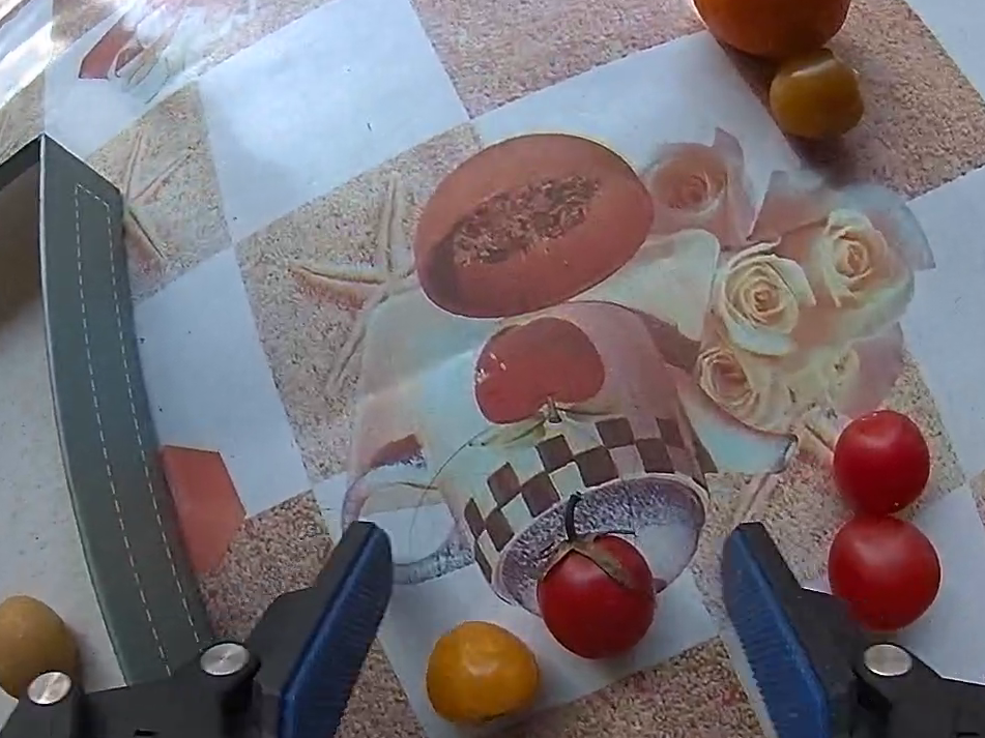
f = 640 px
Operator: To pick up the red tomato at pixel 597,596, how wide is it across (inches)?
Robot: 0.8
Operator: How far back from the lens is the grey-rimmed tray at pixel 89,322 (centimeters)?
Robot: 11.9
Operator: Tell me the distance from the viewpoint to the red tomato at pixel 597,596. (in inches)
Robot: 4.2
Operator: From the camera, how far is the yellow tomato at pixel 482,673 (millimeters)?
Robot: 106
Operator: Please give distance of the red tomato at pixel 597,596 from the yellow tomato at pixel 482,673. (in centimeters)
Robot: 2.6
